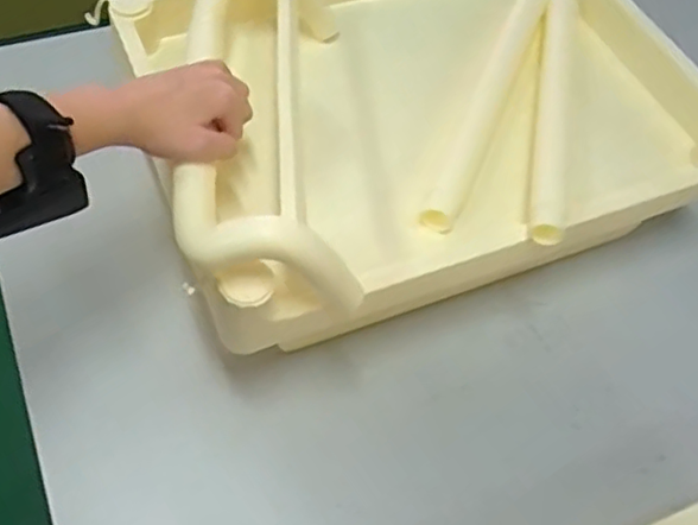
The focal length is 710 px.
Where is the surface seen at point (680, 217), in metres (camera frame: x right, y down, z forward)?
(0.331, -0.045, 0.723)

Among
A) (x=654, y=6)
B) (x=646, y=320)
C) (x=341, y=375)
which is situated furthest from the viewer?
(x=654, y=6)

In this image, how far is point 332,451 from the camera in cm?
57.6

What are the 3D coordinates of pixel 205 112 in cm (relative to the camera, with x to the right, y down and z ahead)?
(-9.6, -10.1, 47.2)

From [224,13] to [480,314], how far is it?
0.347 metres

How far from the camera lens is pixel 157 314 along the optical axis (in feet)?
1.920

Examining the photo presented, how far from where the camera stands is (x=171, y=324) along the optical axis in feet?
1.926

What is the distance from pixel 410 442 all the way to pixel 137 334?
238 mm

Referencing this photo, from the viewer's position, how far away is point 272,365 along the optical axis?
23.54 inches

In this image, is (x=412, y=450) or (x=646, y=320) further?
(x=646, y=320)

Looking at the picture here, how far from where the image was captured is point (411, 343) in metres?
0.614

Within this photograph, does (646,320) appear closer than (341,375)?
No

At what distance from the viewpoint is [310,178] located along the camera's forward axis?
56.4cm

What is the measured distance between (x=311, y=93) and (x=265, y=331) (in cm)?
23.5

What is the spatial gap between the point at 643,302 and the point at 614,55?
232 mm

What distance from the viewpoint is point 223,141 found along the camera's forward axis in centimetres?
48.7

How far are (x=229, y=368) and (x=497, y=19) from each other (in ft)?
1.346

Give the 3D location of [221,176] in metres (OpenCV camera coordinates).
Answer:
(-0.101, -0.068, 0.562)

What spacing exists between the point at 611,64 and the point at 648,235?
17.0cm

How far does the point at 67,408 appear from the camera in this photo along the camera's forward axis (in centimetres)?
55.6

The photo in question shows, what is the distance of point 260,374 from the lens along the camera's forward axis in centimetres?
59.5

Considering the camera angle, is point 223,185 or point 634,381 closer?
point 223,185

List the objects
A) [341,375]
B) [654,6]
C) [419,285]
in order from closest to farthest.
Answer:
[419,285] < [341,375] < [654,6]
